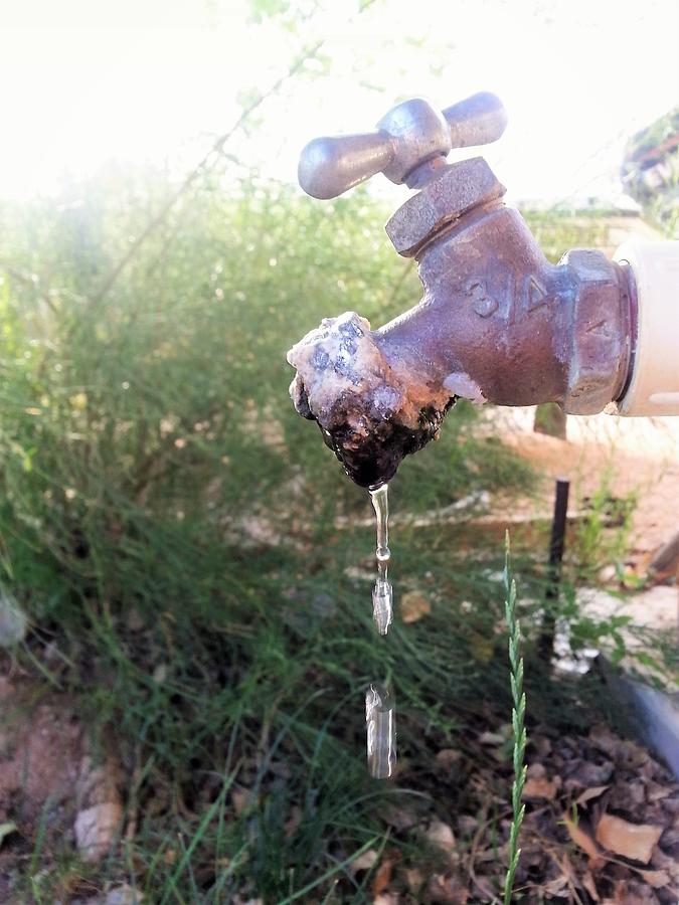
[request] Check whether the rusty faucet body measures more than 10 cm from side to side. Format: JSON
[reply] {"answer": false}
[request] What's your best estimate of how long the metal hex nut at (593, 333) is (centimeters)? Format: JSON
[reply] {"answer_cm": 3.2}
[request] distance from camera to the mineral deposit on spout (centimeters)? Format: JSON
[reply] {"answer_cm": 23.7}
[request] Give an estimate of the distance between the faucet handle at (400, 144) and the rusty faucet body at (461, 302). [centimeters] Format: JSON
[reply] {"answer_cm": 3.3}
